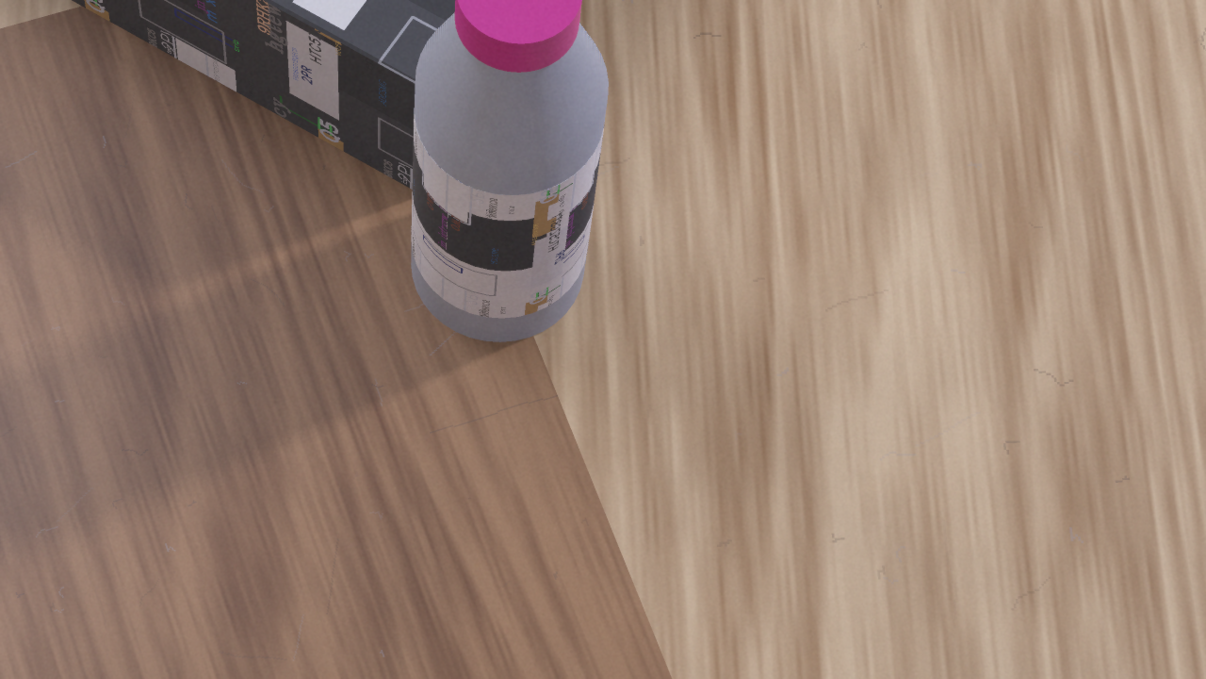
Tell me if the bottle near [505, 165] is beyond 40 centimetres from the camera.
Yep.

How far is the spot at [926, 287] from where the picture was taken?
84.7 centimetres.

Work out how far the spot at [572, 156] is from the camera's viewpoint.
74.8 centimetres.

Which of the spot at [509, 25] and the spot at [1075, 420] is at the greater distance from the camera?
The spot at [1075, 420].

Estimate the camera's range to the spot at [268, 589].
79.4 centimetres.

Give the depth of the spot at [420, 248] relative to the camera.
80.9 centimetres.

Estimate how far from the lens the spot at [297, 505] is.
80.5 centimetres.

